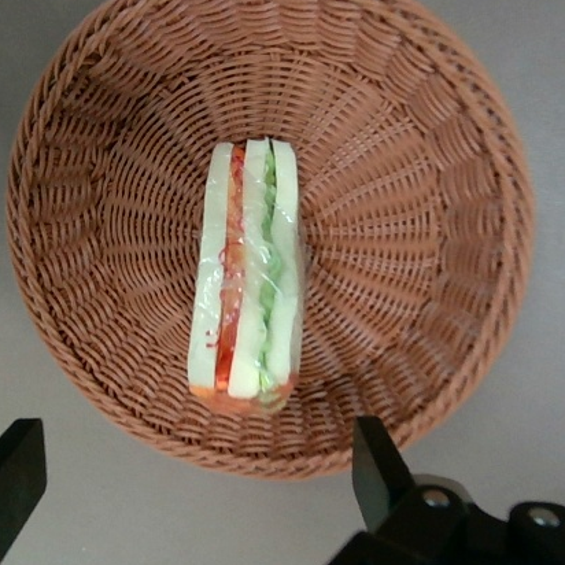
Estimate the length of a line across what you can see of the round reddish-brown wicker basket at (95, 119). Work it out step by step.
Actual size: about 29.0 cm
Edge pixels: (25, 301), (513, 126)
Size in pixels = sqrt((513 - 25)^2 + (301 - 126)^2) = 518 px
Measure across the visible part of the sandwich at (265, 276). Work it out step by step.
Actual size: about 5.1 cm
Edge pixels: (198, 271), (303, 280)
Size in pixels = sqrt((303 - 198)^2 + (280 - 271)^2) = 105 px
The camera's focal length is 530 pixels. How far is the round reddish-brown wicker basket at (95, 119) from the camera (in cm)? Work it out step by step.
Distance from the camera = focal length * actual size / size in pixels = 530 * 29.0 / 518 = 29.7 cm
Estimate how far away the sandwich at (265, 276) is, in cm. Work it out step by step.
Distance from the camera = focal length * actual size / size in pixels = 530 * 5.1 / 105 = 25.7 cm
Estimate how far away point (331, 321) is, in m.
0.338
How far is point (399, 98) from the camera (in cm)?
29.6
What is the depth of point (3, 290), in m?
0.396
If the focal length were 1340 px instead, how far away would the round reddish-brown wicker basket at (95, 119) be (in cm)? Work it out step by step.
Distance from the camera = focal length * actual size / size in pixels = 1340 * 29.0 / 518 = 75.0 cm
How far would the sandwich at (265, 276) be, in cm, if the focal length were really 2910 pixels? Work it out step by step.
Distance from the camera = focal length * actual size / size in pixels = 2910 * 5.1 / 105 = 141.3 cm
